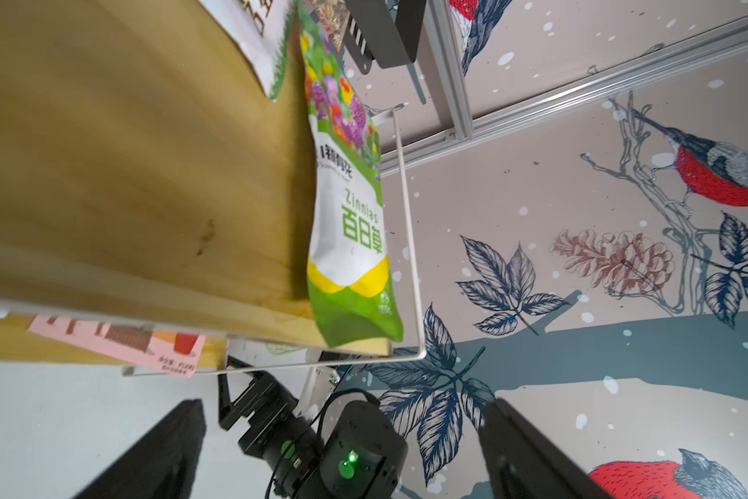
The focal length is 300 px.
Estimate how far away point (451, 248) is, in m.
0.685
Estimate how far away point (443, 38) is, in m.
0.438
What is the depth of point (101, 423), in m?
0.332
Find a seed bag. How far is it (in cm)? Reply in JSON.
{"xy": [353, 304], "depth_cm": 16.3}
